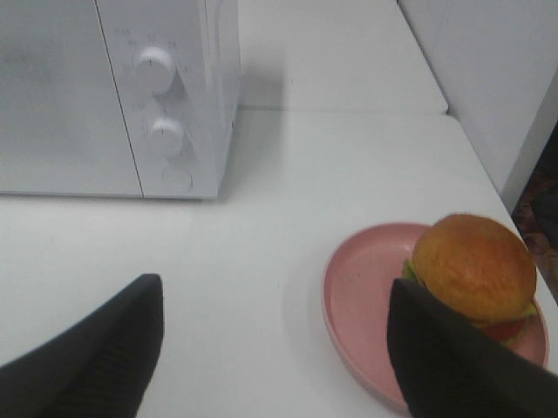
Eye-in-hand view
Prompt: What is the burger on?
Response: A pink plate

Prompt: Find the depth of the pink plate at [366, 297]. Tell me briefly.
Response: The pink plate at [366, 297] sits about 43.5 cm away.

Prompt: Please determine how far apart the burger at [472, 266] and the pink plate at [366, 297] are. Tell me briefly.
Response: It comes to 13.3 cm.

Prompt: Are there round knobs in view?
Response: Yes, on the grey panel

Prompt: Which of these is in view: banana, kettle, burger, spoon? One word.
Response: Burger

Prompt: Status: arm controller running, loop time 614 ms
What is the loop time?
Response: The loop time is 614 ms.

